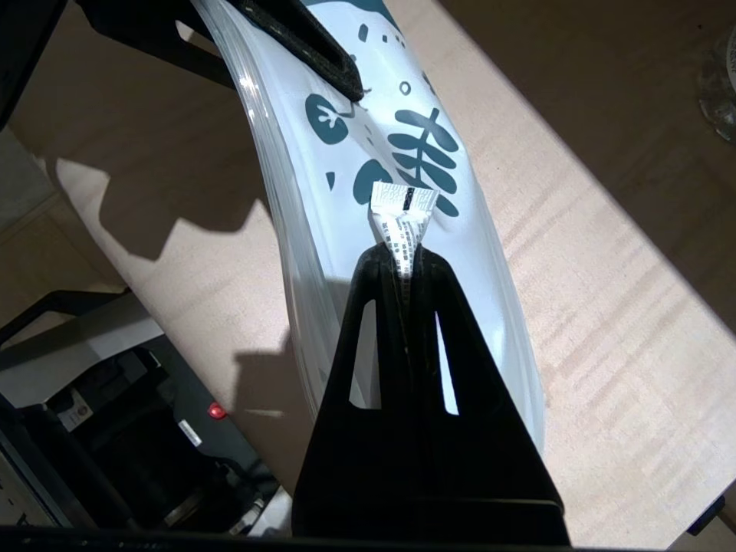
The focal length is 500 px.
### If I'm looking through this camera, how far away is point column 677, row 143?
Roughly 25.3 cm from the viewpoint.

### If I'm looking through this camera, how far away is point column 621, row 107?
Roughly 25.4 cm from the viewpoint.

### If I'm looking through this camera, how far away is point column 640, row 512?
Roughly 22.1 cm from the viewpoint.

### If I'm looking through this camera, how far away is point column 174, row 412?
Roughly 74.6 cm from the viewpoint.

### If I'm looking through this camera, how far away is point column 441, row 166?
Roughly 15.7 cm from the viewpoint.

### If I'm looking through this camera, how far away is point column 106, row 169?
Roughly 23.1 cm from the viewpoint.

